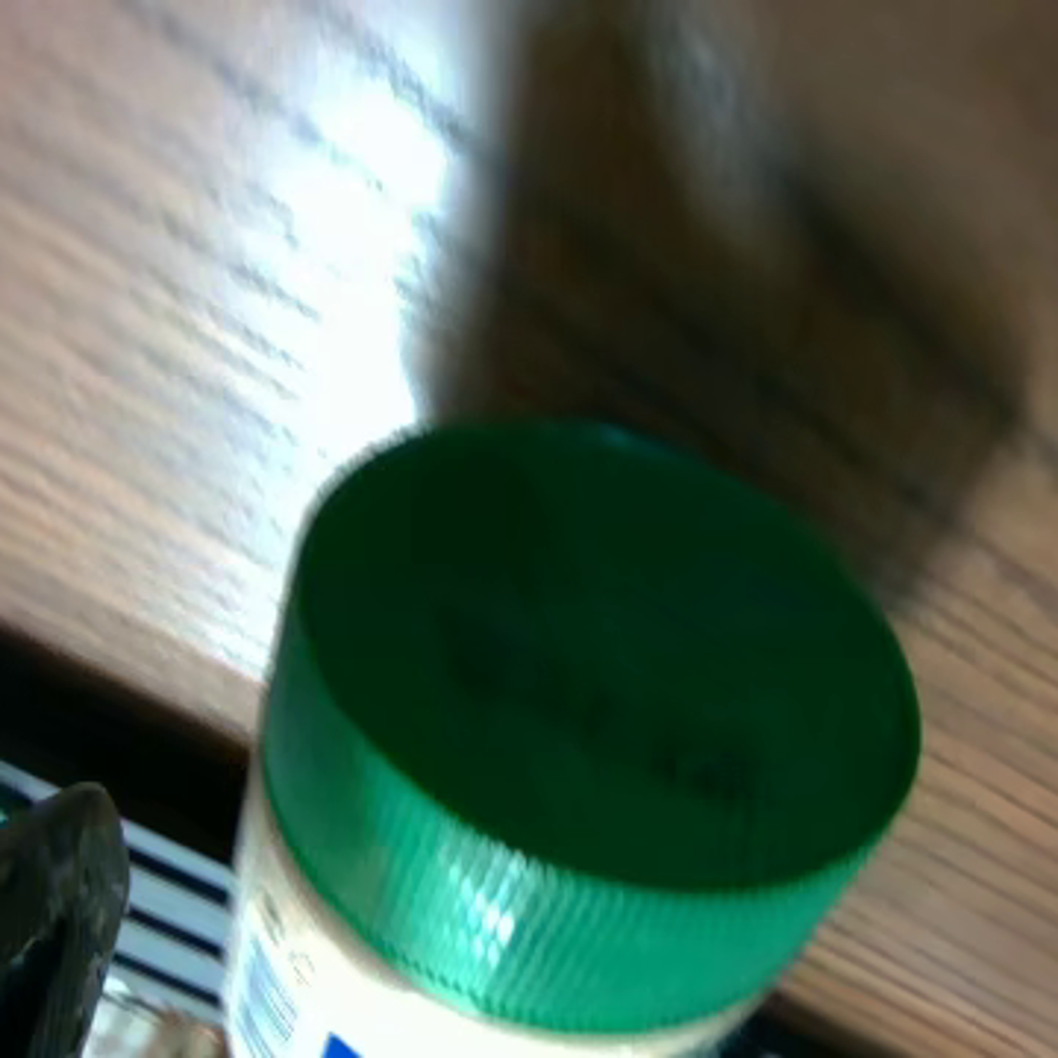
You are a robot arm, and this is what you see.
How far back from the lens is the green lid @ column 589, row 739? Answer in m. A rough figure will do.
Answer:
About 0.08 metres.
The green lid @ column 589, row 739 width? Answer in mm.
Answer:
About 56 millimetres.
